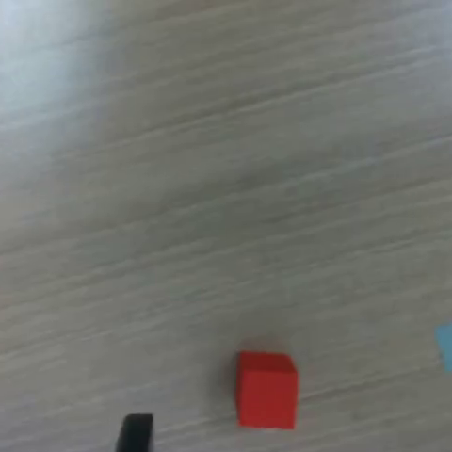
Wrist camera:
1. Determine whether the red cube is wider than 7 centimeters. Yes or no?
no
